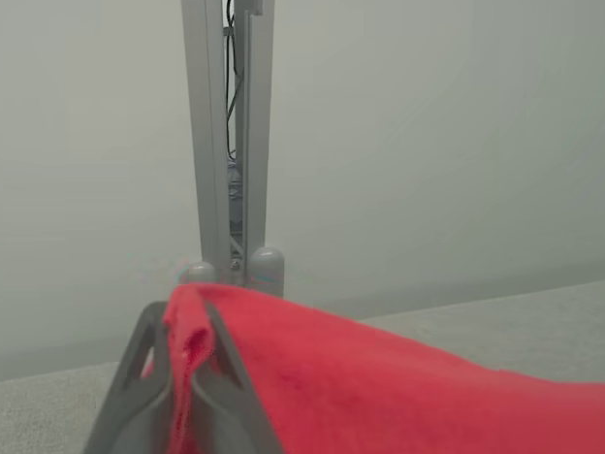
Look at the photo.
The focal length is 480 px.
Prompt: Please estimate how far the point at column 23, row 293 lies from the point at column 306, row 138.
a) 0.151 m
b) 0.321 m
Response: b

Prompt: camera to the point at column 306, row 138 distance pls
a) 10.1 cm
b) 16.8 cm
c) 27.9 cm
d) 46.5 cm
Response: d

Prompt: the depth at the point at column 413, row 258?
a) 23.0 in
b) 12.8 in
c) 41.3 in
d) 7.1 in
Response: a

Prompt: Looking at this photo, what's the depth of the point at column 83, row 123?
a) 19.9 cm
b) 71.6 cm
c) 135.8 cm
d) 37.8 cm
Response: d

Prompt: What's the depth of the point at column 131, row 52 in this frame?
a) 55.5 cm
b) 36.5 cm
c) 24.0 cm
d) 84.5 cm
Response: b

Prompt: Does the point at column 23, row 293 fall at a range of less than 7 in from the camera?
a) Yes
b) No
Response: b

